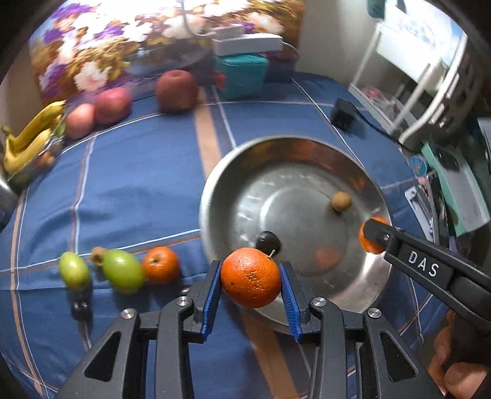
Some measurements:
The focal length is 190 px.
Any idea how wide the tangerine is?
A. 36 millimeters B. 146 millimeters C. 73 millimeters D. 292 millimeters
Answer:
A
From where this photo was taken, how far away is the tangerine?
A. 93 millimeters B. 159 millimeters
Answer:
A
Which one is deeper in the image, the blue bedspread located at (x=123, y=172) or the teal box?
A. the teal box B. the blue bedspread
Answer:
A
How much distance separates the camera from the metal bowl?
A. 180 millimeters B. 362 millimeters
Answer:
A
